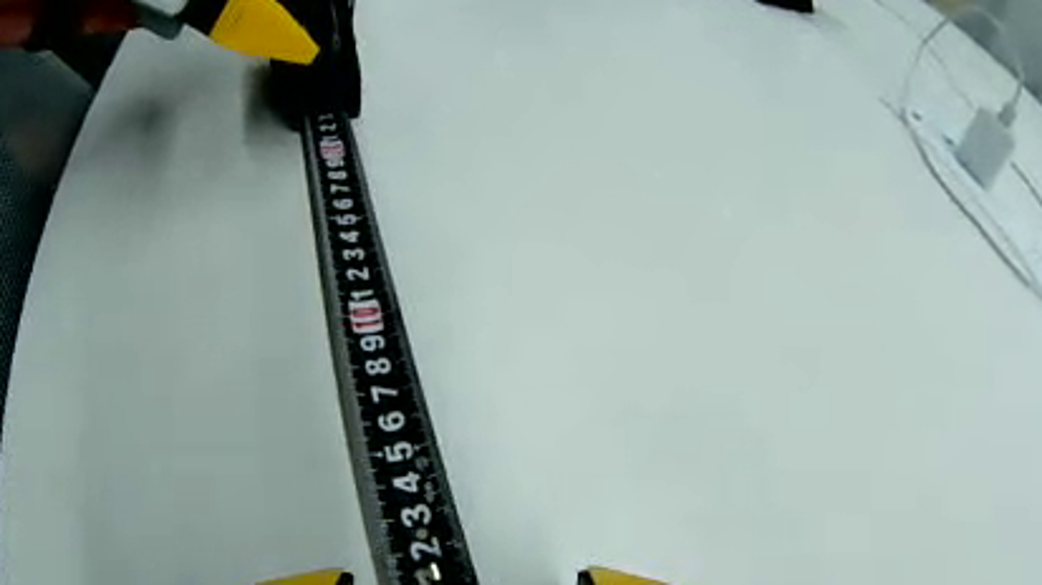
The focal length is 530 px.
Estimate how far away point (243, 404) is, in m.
0.176
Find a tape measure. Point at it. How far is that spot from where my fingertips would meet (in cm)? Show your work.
Where the fingertips would meet: at (479, 554), depth ≈ 12.5 cm
Tape measure: at (409, 510), depth ≈ 14.3 cm
Forward = object depth - fingertip depth = 14.3 - 12.5 = 1.8 cm
Right of the fingertips ≈ -1.9 cm
Down from the fingertips ≈ -0.5 cm
Straight-line distance = √(forward² + right² + down²) = √(1.8² + (-1.9)² + (-0.5)²) = 2.7 cm
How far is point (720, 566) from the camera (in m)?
0.143
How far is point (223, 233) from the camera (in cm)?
22.0
